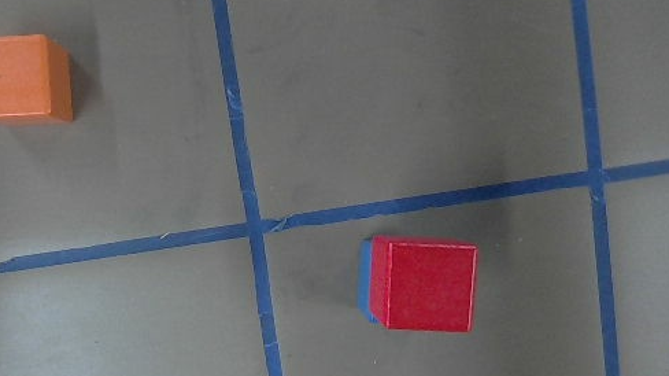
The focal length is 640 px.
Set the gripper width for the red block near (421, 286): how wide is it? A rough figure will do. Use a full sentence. The estimated width of the red block near (421, 286) is 6 cm.
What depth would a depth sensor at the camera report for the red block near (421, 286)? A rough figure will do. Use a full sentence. Measured from the camera, the red block near (421, 286) is 36 cm away.
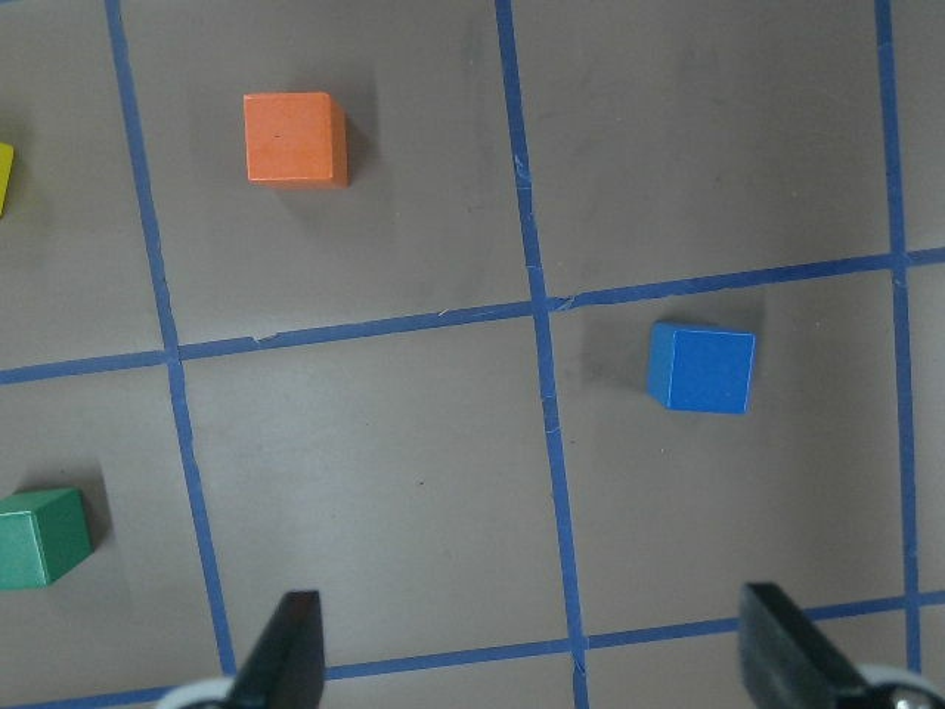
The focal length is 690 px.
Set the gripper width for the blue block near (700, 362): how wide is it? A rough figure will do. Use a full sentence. The estimated width of the blue block near (700, 362) is 6 cm.
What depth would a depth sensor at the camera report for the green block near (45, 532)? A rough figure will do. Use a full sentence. Measured from the camera, the green block near (45, 532) is 42 cm away.
